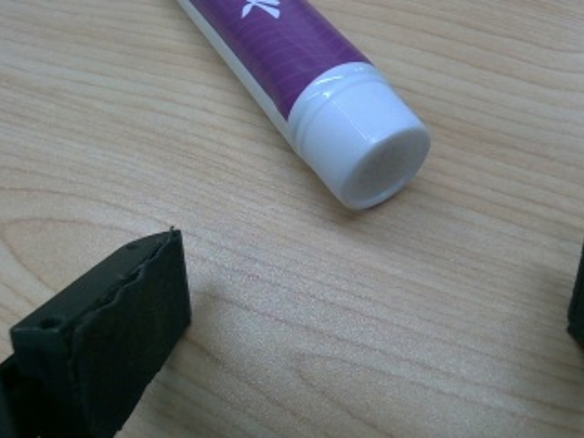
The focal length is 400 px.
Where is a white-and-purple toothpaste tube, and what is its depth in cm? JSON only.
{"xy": [353, 130], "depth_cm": 8.8}
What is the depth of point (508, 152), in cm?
11.9
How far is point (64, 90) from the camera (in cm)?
13.1
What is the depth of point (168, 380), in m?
0.090
